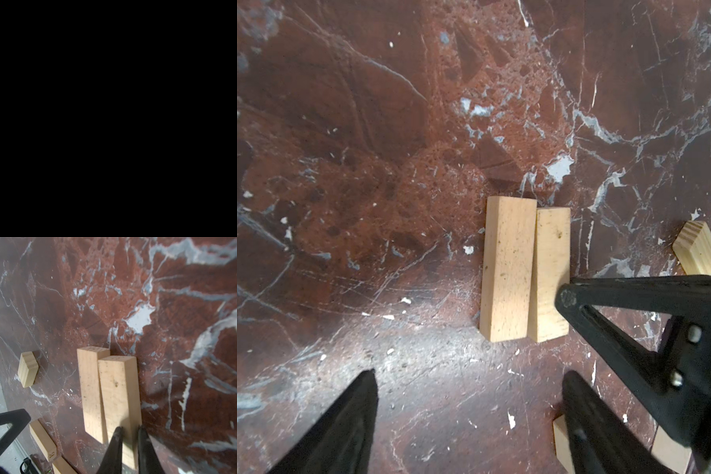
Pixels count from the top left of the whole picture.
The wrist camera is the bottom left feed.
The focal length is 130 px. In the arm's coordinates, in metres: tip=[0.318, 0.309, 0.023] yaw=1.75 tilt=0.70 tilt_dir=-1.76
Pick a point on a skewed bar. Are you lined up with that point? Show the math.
Skewed bar: at (118, 393)
Where the gripper would land if lowered straight down: (127, 432)
Error right in the picture ≈ -0.006 m
Error up in the picture ≈ 0.028 m
Picture right, in the arm's axes = (cos(yaw), sin(yaw)) = (cos(1.75), sin(1.75)) = (-0.178, 0.984)
Picture up, in the arm's axes = (-sin(yaw), cos(yaw)) = (-0.984, -0.178)
Move = error right × picture right + error up × picture up = -0.006 × (-0.178, 0.984) + 0.028 × (-0.984, -0.178) = (-0.026, -0.011) m
New position = tip + move = (0.318, 0.309) + (-0.026, -0.011) = (0.292, 0.298) m
Length of the move = √((-0.026)² + (-0.011)²) = 0.028 m
Lined up (within 0.02 m)? 0.028 ≥ 0.02, so no
